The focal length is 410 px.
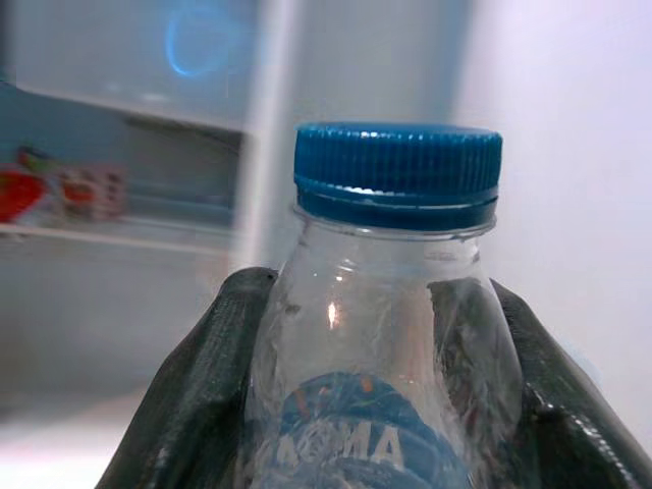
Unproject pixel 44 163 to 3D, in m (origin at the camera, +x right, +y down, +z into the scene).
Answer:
(-0.251, -0.068, 0.362)

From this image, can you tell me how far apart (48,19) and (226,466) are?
347 mm

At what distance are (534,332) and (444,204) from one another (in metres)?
0.03

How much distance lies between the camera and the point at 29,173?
34.6cm

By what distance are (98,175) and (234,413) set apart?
0.42 m

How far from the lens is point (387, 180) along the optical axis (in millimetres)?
59

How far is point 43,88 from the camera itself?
30.2 cm

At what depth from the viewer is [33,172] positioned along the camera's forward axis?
1.146 feet

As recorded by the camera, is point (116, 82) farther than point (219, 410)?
Yes

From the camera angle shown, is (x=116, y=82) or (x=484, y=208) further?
(x=116, y=82)

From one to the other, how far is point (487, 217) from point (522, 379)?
2.6 centimetres

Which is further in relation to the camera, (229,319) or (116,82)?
(116,82)

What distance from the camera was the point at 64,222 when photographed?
346 mm

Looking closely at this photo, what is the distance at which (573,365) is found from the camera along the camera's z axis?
0.07 meters

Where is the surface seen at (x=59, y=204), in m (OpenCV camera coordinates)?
(-0.235, -0.031, 0.358)

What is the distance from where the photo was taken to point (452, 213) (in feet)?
0.20

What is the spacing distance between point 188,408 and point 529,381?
1.99 inches

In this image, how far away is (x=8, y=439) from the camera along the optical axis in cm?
33.3

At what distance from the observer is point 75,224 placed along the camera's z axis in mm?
353

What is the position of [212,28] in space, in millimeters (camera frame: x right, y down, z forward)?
(-86, -158, 306)
